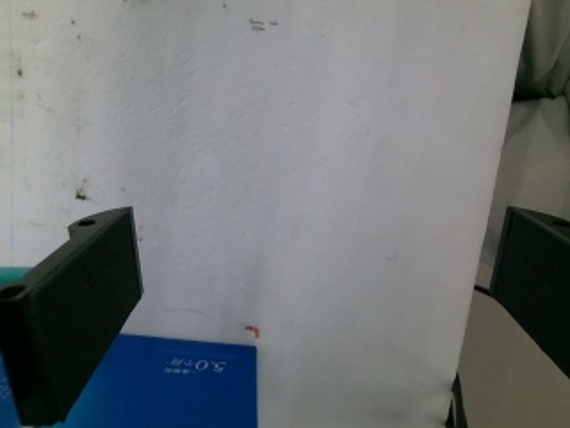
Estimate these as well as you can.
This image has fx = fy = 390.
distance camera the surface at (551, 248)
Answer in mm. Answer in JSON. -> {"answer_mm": 83}
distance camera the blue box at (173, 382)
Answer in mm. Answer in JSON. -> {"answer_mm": 207}
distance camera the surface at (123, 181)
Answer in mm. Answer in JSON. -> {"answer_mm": 230}
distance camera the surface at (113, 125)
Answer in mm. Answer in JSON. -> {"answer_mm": 225}
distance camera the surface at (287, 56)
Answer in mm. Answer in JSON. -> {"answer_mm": 227}
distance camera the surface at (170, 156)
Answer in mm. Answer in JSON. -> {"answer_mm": 230}
